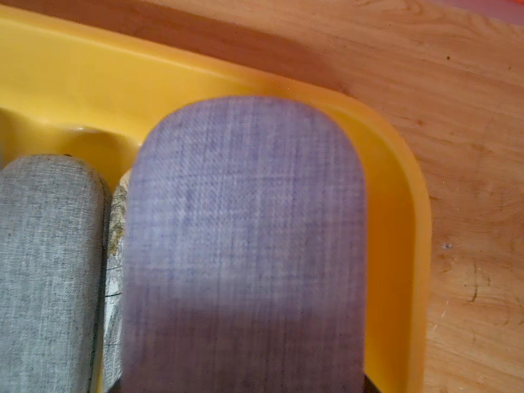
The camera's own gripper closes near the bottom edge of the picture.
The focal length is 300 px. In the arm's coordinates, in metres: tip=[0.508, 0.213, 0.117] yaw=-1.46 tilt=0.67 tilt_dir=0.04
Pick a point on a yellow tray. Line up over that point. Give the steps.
Yellow tray: pixel (59, 86)
Going straight down, the gripper lands at: (236, 333)
Gap right in the picture ≈ -0.101 m
Gap up in the picture ≈ 0.126 m
Picture right, in the arm's axes = (cos(yaw), sin(yaw)) = (cos(-1.46), sin(-1.46)) = (0.111, -0.994)
Picture up, in the arm's axes = (-sin(yaw), cos(yaw)) = (0.994, 0.111)
Move = gap right × picture right + gap up × picture up = -0.101 × (0.111, -0.994) + 0.126 × (0.994, 0.111) = (0.114, 0.114) m
New position = tip + move = (0.508, 0.213) + (0.114, 0.114) = (0.622, 0.327) m
Distance to move = √(0.114² + 0.114²) = 0.161 m
Lined up before moving (within 0.02 m)? 0.161 ≥ 0.02, so no
